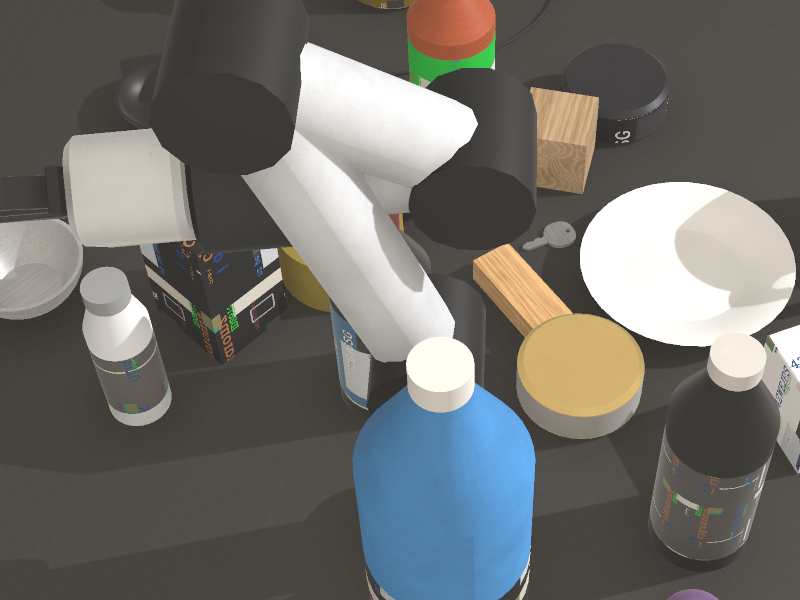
Q: What's the depth of the plate @ (687, 263) in this frame in mm?
A: 1068
Q: What's the depth of the block @ (564, 138) in this frame in mm?
A: 1084
Q: What's the depth of the bottle @ (123, 348) in this frame in mm?
A: 937
Q: What's the depth of the spot at (203, 291) in this frame in mm?
A: 970
Q: What's the depth of the spot at (698, 98) in this frame in mm?
A: 1178
